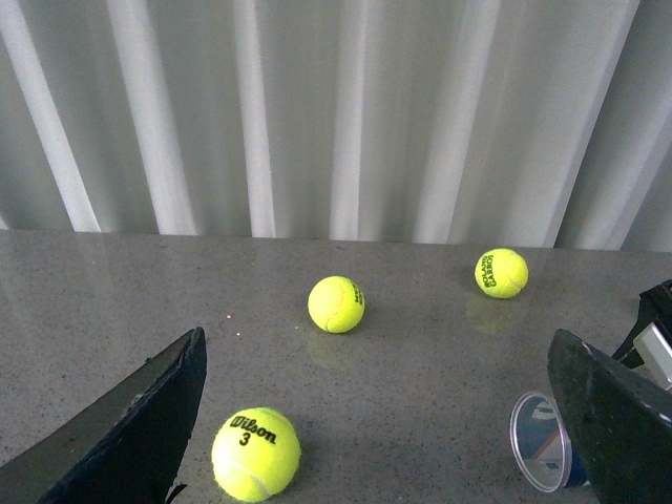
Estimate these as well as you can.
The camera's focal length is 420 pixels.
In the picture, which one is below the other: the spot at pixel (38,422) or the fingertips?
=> The spot at pixel (38,422) appears below the fingertips in the picture.
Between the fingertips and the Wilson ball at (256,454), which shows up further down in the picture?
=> The Wilson ball at (256,454) is further down in the picture.
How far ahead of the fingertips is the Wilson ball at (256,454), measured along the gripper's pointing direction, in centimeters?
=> Around 11.8 cm to go.
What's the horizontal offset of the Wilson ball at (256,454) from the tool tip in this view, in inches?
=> Just about 2.7 in to the left.
